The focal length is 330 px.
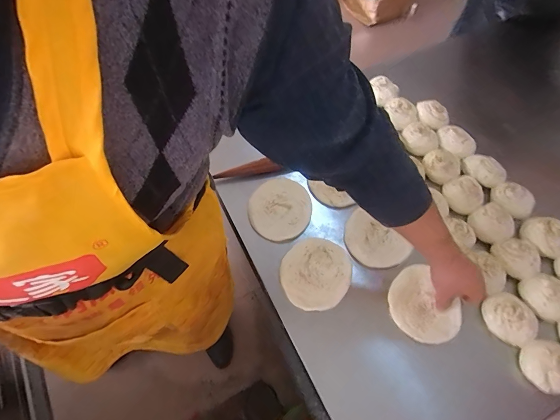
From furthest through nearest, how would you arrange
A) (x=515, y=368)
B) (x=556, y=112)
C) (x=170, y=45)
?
1. (x=556, y=112)
2. (x=515, y=368)
3. (x=170, y=45)

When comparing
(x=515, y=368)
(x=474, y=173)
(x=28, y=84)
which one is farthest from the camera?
(x=474, y=173)

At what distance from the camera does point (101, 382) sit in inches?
45.77

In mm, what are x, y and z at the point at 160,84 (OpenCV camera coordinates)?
(-68, -71, 190)

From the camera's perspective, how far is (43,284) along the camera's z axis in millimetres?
273

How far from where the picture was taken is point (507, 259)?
0.603 metres

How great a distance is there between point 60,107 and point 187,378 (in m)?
1.269

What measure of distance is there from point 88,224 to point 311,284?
436mm

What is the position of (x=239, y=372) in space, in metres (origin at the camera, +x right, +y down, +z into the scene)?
(-0.149, 0.591, 1.219)

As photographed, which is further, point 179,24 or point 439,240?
point 439,240

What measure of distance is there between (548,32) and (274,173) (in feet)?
3.387

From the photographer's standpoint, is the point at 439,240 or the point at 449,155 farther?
the point at 449,155

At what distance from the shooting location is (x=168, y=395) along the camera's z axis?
3.874 feet

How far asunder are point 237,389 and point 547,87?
1460 mm

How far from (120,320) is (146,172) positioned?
29.1 cm

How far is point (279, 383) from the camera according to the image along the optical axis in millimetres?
1125

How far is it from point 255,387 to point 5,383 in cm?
70.9

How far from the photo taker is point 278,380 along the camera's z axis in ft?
3.689

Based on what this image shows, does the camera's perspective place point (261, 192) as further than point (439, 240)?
Yes

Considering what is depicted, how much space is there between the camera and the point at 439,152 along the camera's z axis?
2.374ft

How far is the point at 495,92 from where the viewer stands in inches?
51.75

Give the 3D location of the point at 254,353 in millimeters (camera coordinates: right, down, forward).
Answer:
(-93, 524, 1223)

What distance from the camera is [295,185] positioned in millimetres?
690
